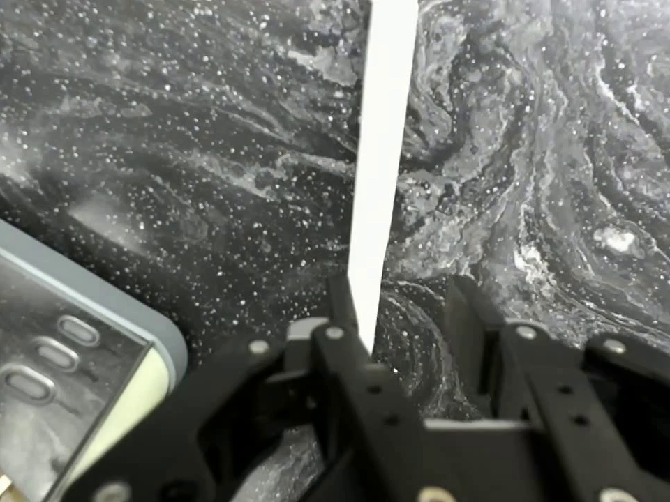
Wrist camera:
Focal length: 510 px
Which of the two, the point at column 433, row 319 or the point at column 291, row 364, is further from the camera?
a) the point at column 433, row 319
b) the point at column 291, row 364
a
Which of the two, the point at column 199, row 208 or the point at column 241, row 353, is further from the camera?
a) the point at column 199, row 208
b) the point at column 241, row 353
a
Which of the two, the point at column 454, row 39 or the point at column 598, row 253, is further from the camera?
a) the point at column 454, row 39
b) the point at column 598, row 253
b
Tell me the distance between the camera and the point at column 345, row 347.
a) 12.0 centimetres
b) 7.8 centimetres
a
